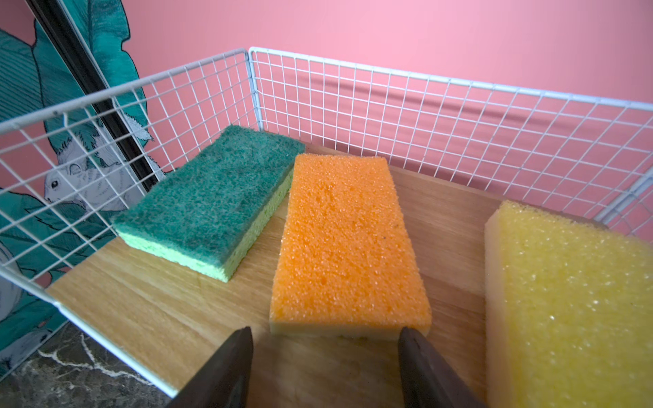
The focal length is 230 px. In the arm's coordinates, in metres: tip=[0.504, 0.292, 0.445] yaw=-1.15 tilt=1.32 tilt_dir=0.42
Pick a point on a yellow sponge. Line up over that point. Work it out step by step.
Yellow sponge: at (572, 303)
Going straight down, the gripper lands at: (321, 342)
Error right in the picture ~ 0.105 m
Error up in the picture ~ 0.009 m
Picture right, in the arm's axes = (cos(yaw), sin(yaw)) = (cos(-1.15), sin(-1.15)) = (0.408, -0.913)
Picture up, in the arm's axes = (-sin(yaw), cos(yaw)) = (0.913, 0.408)
Move = error right * picture right + error up * picture up = 0.105 * (0.408, -0.913) + 0.009 * (0.913, 0.408) = (0.051, -0.092) m
Goal = tip + move = (0.504, 0.292) + (0.051, -0.092) = (0.555, 0.200) m
Length of the move = sqrt(0.051**2 + (-0.092)**2) = 0.105 m
Lined up before moving (within 0.02 m)? 0.105 >= 0.02, so no
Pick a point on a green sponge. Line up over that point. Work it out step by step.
Green sponge: at (208, 205)
Going straight down, the gripper lands at: (321, 342)
Error right in the picture ~ -0.066 m
Error up in the picture ~ 0.066 m
Picture right, in the arm's axes = (cos(yaw), sin(yaw)) = (cos(-1.15), sin(-1.15)) = (0.408, -0.913)
Picture up, in the arm's axes = (-sin(yaw), cos(yaw)) = (0.913, 0.408)
Move = error right * picture right + error up * picture up = -0.066 * (0.408, -0.913) + 0.066 * (0.913, 0.408) = (0.033, 0.087) m
Goal = tip + move = (0.504, 0.292) + (0.033, 0.087) = (0.537, 0.379) m
Length of the move = sqrt(0.033**2 + 0.087**2) = 0.093 m
Lined up before moving (within 0.02 m)? 0.093 >= 0.02, so no
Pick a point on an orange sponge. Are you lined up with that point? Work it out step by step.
Orange sponge: at (346, 243)
Going straight down, the gripper lands at: (321, 342)
Error right in the picture ~ 0.013 m
Error up in the picture ~ 0.038 m
Picture right, in the arm's axes = (cos(yaw), sin(yaw)) = (cos(-1.15), sin(-1.15)) = (0.408, -0.913)
Picture up, in the arm's axes = (-sin(yaw), cos(yaw)) = (0.913, 0.408)
Move = error right * picture right + error up * picture up = 0.013 * (0.408, -0.913) + 0.038 * (0.913, 0.408) = (0.040, 0.004) m
Goal = tip + move = (0.504, 0.292) + (0.040, 0.004) = (0.544, 0.296) m
Length of the move = sqrt(0.040**2 + 0.004**2) = 0.040 m
Lined up (within 0.02 m)? 0.040 >= 0.02, so no
